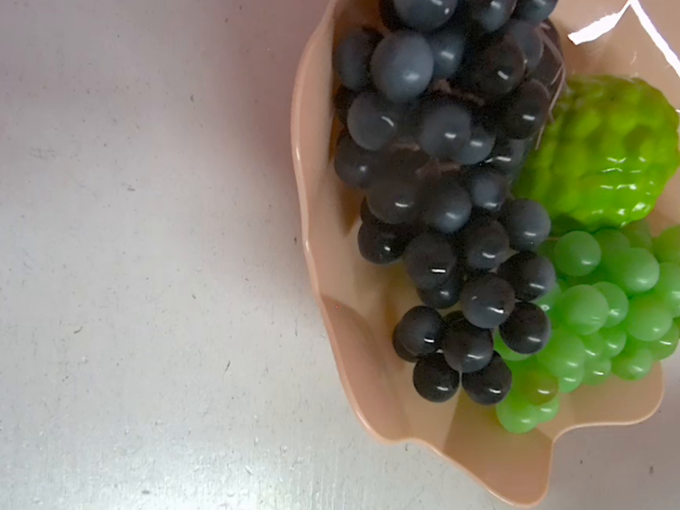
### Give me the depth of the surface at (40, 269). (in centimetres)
The camera sees the surface at (40, 269) at a depth of 17.6 cm.

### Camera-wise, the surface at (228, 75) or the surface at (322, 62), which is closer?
Of the surface at (228, 75) and the surface at (322, 62), nearest the camera position is the surface at (322, 62).

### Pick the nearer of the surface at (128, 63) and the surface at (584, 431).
Weighing the surface at (128, 63) against the surface at (584, 431) for camera distance, the nearer is the surface at (128, 63).

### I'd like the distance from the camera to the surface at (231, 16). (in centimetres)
By my estimate, the surface at (231, 16) is 20.7 cm from the camera.

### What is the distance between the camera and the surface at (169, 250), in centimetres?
The distance from the camera to the surface at (169, 250) is 19.9 cm.

